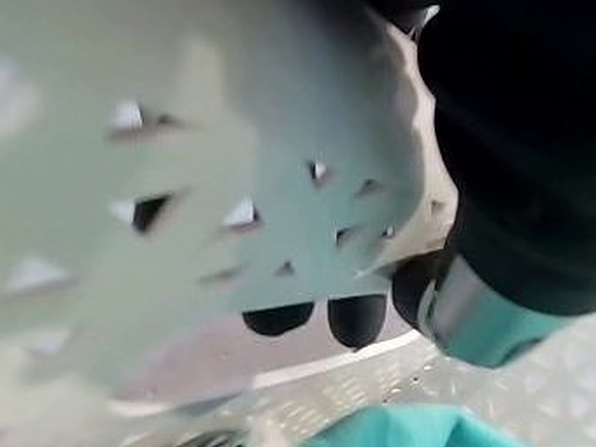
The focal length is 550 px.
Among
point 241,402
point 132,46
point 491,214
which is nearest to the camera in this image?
point 132,46

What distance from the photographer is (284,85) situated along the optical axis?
0.226ft

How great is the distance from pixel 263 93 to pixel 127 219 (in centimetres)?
2.3

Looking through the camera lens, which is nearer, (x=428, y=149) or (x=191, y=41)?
(x=191, y=41)

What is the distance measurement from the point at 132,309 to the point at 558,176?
58 millimetres

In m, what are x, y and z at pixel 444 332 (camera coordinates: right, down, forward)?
(0.029, 0.021, 0.105)

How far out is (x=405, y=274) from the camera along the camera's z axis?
0.366ft

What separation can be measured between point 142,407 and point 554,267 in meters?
0.070

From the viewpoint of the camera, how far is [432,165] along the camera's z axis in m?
0.093

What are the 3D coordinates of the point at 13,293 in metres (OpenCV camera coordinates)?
(-0.032, 0.008, 0.066)

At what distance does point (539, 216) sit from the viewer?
71 millimetres

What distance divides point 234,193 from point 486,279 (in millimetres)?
44

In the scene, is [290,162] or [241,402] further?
[241,402]

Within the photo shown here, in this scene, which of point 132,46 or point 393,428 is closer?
point 132,46

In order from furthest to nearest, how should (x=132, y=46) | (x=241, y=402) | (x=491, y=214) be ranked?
(x=241, y=402)
(x=491, y=214)
(x=132, y=46)

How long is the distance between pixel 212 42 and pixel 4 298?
0.123 feet

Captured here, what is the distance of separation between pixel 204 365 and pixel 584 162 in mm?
85

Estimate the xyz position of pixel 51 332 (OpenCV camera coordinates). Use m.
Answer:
(-0.031, 0.014, 0.072)

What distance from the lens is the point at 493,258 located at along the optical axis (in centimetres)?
8.4

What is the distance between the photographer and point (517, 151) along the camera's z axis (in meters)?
0.065

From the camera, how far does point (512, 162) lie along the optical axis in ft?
0.222

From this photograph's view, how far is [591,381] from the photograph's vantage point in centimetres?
21.1

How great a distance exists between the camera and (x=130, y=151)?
0.062 meters
